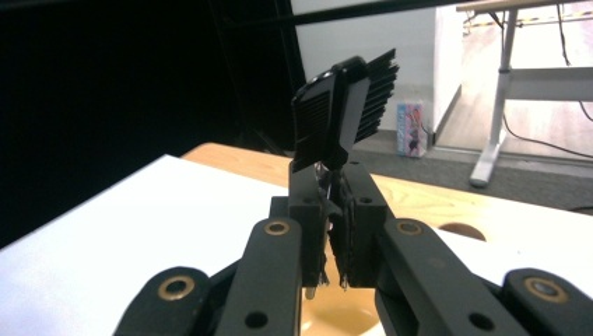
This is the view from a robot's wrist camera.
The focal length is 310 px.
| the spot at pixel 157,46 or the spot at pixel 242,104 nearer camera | the spot at pixel 157,46 |
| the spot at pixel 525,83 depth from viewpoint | 1.32m |
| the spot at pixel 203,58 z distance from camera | 1.43m |
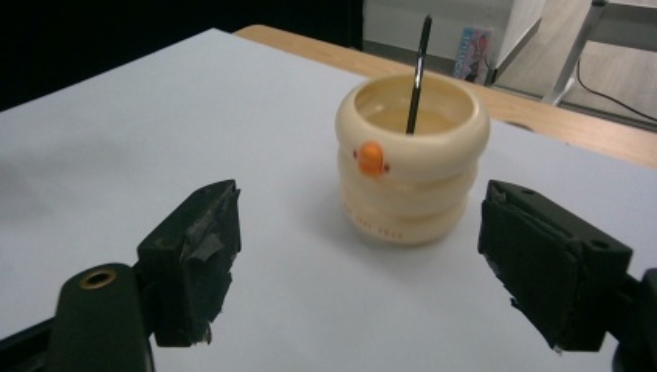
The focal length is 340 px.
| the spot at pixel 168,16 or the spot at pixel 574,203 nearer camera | the spot at pixel 574,203 |
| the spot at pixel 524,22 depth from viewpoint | 1.64m |
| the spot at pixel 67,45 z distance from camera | 1.01m |
